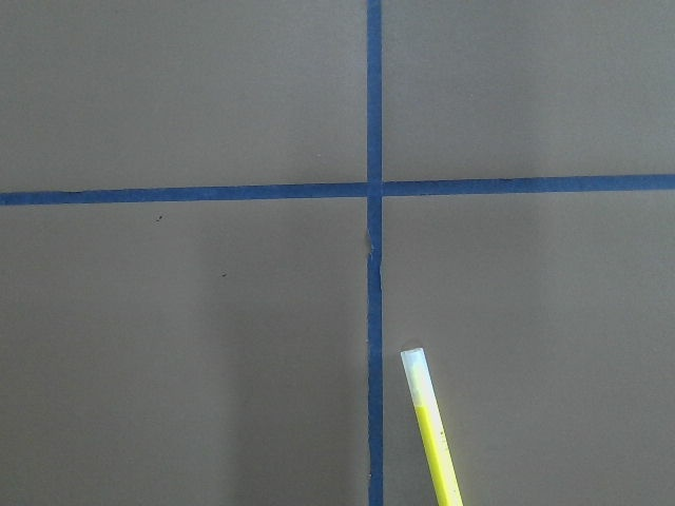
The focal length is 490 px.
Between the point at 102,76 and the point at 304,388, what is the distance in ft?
0.912

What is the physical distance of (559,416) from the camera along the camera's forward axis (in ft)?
1.069

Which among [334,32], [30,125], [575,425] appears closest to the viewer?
[575,425]

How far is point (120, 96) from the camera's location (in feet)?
1.203

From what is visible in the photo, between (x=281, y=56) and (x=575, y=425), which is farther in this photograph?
(x=281, y=56)

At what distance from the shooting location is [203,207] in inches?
14.08

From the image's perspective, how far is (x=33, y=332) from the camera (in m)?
0.374

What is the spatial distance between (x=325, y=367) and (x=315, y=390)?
18 millimetres

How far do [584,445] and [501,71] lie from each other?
0.846 ft

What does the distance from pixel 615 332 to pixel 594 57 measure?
184 mm

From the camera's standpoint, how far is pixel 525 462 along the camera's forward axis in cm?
32.8

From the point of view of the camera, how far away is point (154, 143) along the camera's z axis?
0.363 meters

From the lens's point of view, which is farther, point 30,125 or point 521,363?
point 30,125

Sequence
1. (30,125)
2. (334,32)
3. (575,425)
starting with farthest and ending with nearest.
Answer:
(30,125) → (334,32) → (575,425)

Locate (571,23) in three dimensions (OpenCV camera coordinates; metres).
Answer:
(0.156, -0.153, 0.327)

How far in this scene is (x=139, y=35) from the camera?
36.5cm

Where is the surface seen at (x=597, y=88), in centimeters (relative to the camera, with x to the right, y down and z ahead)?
(17.2, -10.9, 32.5)

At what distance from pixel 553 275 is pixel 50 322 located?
36.9 centimetres

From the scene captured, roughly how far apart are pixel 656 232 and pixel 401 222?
0.546 feet

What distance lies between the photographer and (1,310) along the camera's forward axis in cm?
37.7

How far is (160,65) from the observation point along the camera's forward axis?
1.190 ft

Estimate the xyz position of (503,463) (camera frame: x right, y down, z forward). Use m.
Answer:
(0.112, 0.144, 0.330)

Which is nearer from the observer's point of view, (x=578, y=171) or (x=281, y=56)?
(x=578, y=171)
